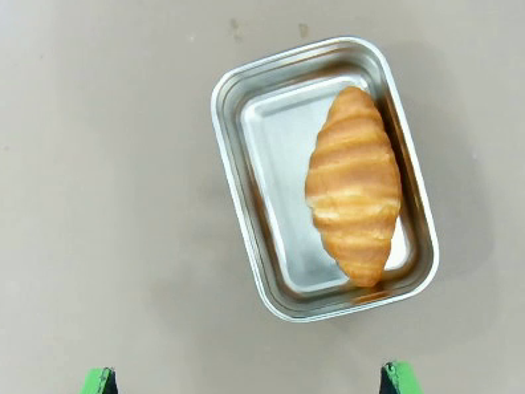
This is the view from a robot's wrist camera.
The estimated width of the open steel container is thirteen centimetres.
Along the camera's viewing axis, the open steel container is thirty-four centimetres out.
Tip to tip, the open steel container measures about nineteen centimetres.
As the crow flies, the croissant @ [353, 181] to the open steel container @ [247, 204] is eight centimetres.
